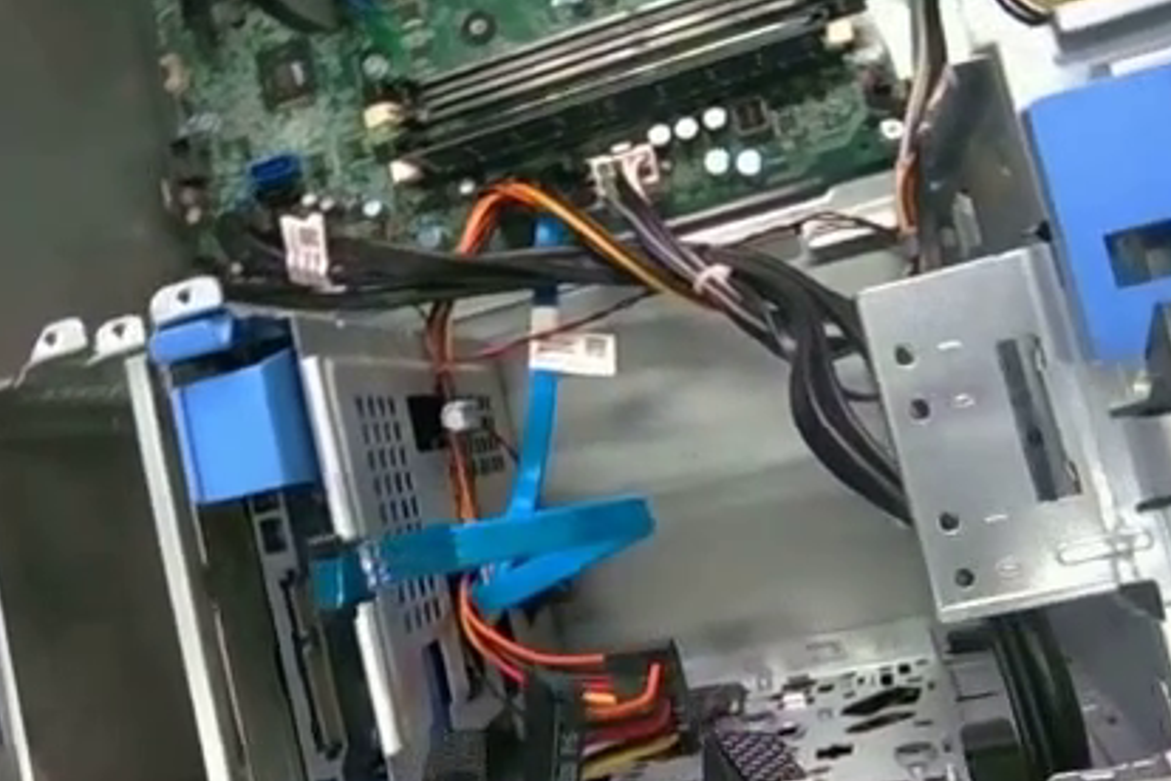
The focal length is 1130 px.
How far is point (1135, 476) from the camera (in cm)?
19.0
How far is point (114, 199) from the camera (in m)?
0.36
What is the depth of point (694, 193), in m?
0.36
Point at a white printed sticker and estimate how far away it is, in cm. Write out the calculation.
Location: (564, 352)
Opposite edges: (530, 353), (615, 353)
Span in pixels = 615 - 530 = 85 px
Real span ≈ 2.5 cm
Distance from the camera = focal length · real span / span in pixels = 1130 · 2.5 / 85 = 33.2 cm
